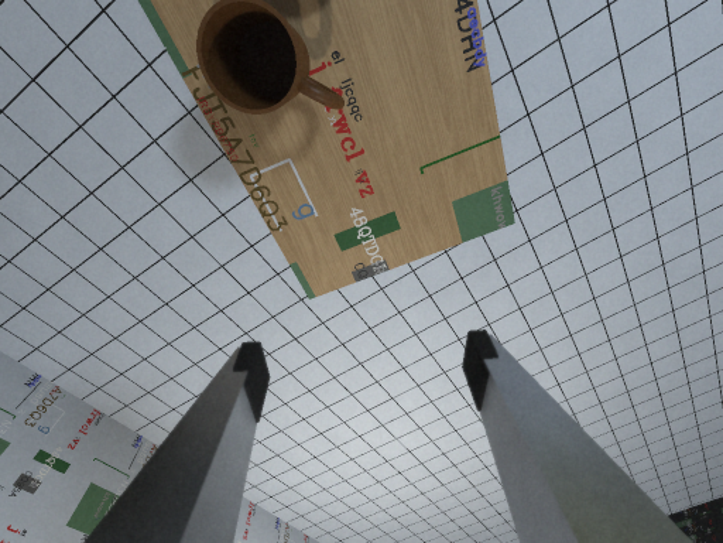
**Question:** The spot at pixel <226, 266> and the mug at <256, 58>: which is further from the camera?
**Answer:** The spot at pixel <226, 266>.

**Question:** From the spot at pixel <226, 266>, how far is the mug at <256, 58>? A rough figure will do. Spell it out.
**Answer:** Twenty-two centimetres.

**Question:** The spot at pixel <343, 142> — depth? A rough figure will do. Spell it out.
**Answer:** Thirty-six centimetres.

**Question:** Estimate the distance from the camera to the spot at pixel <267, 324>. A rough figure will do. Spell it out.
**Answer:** Forty-seven centimetres.

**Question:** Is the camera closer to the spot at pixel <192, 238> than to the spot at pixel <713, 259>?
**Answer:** Yes.

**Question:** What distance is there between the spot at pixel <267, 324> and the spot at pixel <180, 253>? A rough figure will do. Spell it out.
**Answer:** Fourteen centimetres.

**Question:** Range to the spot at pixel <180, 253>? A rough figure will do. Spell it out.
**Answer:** Forty-one centimetres.

